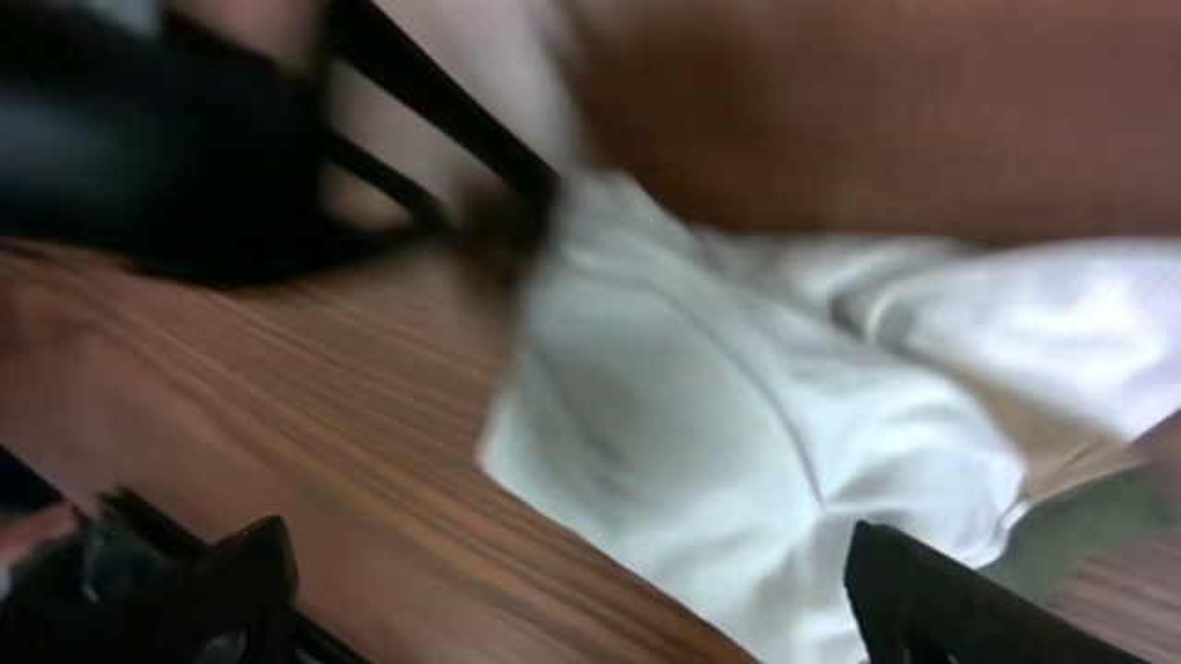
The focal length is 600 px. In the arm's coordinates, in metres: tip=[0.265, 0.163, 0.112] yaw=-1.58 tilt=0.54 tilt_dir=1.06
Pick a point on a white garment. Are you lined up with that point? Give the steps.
White garment: at (772, 390)
Spot straight below the gripper: (755, 379)
Error right in the image ≈ 0.006 m
Error up in the image ≈ -0.003 m
Image right, in the arm's axes = (cos(yaw), sin(yaw)) = (cos(-1.58), sin(-1.58)) = (-0.009, -1.000)
Image up, in the arm's axes = (-sin(yaw), cos(yaw)) = (1.000, -0.009)
Move = error right * image right + error up * image up = 0.006 * (-0.009, -1.000) + (-0.003) * (1.000, -0.009) = (-0.003, -0.006) m
Goal = tip + move = (0.265, 0.163) + (-0.003, -0.006) = (0.262, 0.157) m
Distance to move = sqrt((-0.003)^2 + (-0.006)^2) = 0.007 m
Lined up (within 0.02 m)? 0.007 < 0.02, so yes
